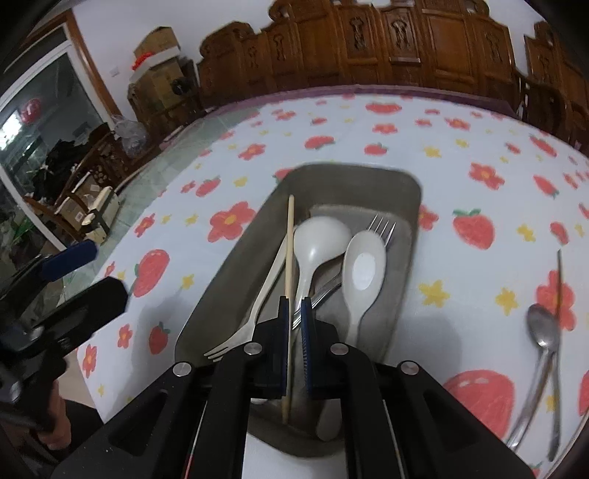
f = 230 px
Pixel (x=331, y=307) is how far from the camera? around 0.173 metres
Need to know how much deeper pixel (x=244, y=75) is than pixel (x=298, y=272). around 1.009 metres
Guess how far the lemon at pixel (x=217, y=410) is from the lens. I don't see any lemon in this image.
